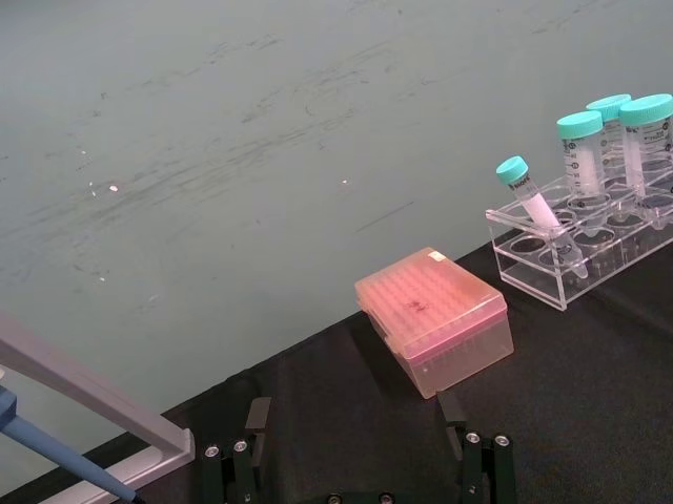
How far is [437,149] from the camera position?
71.6 cm

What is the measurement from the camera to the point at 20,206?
1.825 ft

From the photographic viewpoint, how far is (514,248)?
392mm

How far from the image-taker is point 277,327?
2.371 feet

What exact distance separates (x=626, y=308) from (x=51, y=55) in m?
0.68

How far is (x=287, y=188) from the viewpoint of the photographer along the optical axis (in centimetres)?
65.7

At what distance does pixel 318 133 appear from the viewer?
25.46 inches

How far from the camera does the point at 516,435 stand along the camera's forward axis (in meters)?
0.25

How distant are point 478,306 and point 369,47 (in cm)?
48.8

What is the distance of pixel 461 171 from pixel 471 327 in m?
0.51

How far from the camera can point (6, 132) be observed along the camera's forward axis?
0.53 metres

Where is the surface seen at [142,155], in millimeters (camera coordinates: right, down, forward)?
(-276, -127, 582)

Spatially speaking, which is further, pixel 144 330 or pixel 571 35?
pixel 571 35

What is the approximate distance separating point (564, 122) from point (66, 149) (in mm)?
594

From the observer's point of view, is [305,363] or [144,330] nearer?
[305,363]

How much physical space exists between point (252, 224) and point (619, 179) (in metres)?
0.49

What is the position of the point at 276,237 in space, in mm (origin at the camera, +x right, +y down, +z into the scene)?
(-101, -13, 675)

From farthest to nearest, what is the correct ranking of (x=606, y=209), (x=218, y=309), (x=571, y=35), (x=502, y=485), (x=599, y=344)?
(x=571, y=35) → (x=218, y=309) → (x=606, y=209) → (x=599, y=344) → (x=502, y=485)

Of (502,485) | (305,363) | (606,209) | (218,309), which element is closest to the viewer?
(502,485)

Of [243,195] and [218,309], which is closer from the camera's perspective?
[243,195]

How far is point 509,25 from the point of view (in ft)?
2.27

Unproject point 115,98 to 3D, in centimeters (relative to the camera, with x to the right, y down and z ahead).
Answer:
(-30.0, -19.8, 55.2)

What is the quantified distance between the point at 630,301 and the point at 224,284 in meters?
0.54
